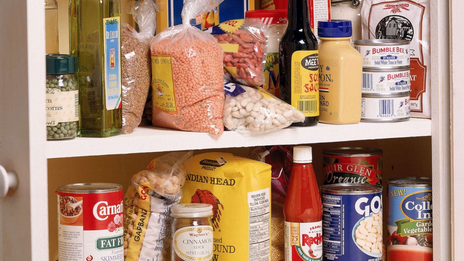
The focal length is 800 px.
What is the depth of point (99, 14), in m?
1.005
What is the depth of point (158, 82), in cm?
108.1
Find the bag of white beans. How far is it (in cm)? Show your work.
Pixel: (256, 110)
Opposite edges: (225, 102), (303, 119)
Span in the image = √((303 − 225)² + (119 − 102)²) = 80 px
True span ≈ 10.7 cm
Depth = focal length × true span / span in the image = 800 × 10.7 / 80 = 107.0 cm
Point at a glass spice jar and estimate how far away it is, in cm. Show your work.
Pixel: (61, 97)
Opposite edges: (61, 54), (62, 139)
Span in the image = √((62 − 61)² + (139 − 54)²) = 85 px
True span ≈ 10.5 cm
Depth = focal length × true span / span in the image = 800 × 10.5 / 85 = 98.8 cm
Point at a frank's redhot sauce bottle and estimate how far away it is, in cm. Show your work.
Pixel: (303, 210)
Opposite edges: (302, 146), (304, 259)
Span in the image = √((304 − 302)² + (259 − 146)²) = 113 px
True span ≈ 16.1 cm
Depth = focal length × true span / span in the image = 800 × 16.1 / 113 = 114.0 cm
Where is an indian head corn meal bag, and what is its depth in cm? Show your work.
Pixel: (232, 203)
Opposite edges: (211, 152), (258, 260)
Span in the image = √((258 − 211)² + (260 − 152)²) = 118 px
True span ≈ 16.5 cm
Depth = focal length × true span / span in the image = 800 × 16.5 / 118 = 111.9 cm
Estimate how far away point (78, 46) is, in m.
1.022
